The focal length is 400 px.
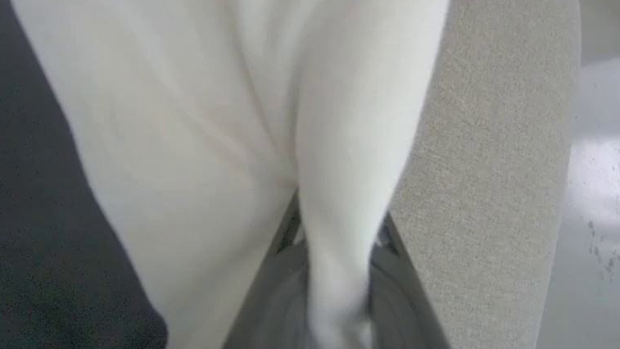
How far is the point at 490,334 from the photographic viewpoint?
0.715ft

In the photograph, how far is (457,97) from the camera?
0.711 feet

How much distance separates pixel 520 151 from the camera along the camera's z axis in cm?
24.3

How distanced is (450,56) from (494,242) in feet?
0.35

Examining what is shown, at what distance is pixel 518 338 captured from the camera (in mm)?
230

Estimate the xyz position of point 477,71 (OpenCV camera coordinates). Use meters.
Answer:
(0.097, -0.059, 0.227)

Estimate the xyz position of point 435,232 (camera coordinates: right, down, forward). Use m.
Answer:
(0.063, 0.029, 0.202)

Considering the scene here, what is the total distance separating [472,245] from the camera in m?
0.21

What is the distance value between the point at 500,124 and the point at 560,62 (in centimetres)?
9.6

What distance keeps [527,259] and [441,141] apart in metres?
0.10

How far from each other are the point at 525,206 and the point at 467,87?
8.2cm

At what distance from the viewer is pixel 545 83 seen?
26.6cm

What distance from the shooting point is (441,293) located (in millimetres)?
201

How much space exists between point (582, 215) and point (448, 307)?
33.20 inches

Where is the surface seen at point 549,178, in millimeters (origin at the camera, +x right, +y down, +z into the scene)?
(155, 3, 257)

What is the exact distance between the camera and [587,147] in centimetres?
89.3

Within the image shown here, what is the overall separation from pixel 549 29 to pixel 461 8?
9.9 cm

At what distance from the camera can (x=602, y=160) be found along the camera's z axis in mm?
916
